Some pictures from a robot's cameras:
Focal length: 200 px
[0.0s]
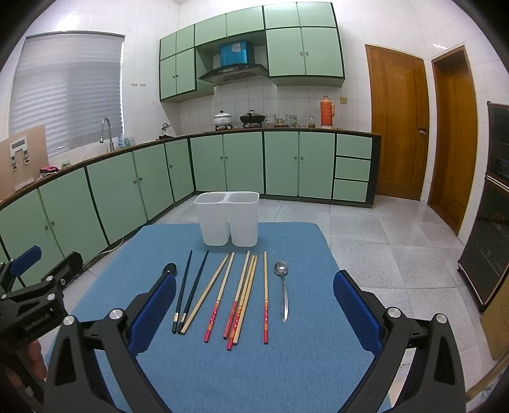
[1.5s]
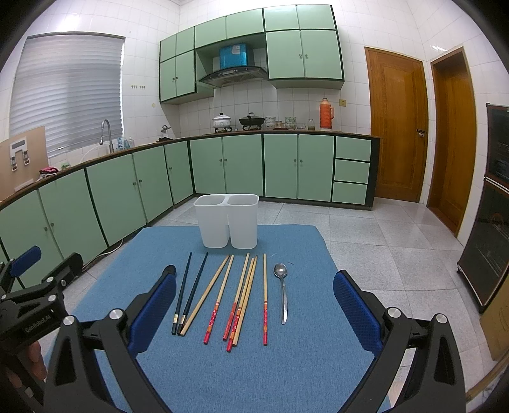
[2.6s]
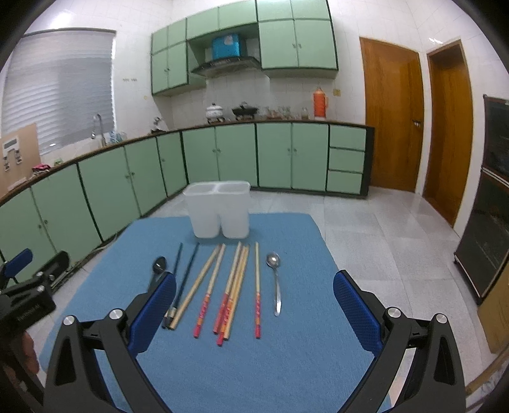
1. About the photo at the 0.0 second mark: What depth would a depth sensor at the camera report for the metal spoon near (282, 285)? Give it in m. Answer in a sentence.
The metal spoon near (282, 285) lies at roughly 0.4 meters from the camera.
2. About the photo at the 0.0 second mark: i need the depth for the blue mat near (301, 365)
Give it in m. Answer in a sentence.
In camera coordinates, the blue mat near (301, 365) has a depth of 0.2 meters.
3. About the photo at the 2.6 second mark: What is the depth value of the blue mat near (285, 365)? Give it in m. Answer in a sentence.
The depth of the blue mat near (285, 365) is 0.2 meters.
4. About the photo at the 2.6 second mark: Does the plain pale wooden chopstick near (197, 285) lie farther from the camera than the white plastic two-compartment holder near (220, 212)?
no
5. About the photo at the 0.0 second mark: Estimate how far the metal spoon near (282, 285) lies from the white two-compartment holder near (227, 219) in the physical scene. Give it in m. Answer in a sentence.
As the crow flies, the white two-compartment holder near (227, 219) to the metal spoon near (282, 285) is 0.2 meters.
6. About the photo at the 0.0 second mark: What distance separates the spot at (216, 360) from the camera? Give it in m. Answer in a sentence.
The depth of the spot at (216, 360) is 0.2 meters.
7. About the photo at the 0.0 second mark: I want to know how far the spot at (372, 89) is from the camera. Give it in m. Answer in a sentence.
The camera is separated from the spot at (372, 89) by 1.7 meters.
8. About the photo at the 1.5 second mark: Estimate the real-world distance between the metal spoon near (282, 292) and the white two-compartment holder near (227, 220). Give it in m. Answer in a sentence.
Between the metal spoon near (282, 292) and the white two-compartment holder near (227, 220), the distance is 0.2 meters.
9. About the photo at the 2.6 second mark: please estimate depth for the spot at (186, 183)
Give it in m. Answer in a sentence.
From the lens, the spot at (186, 183) is about 2.4 meters away.
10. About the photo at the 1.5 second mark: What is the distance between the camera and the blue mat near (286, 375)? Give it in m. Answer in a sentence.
The range from the camera to the blue mat near (286, 375) is 0.2 meters.
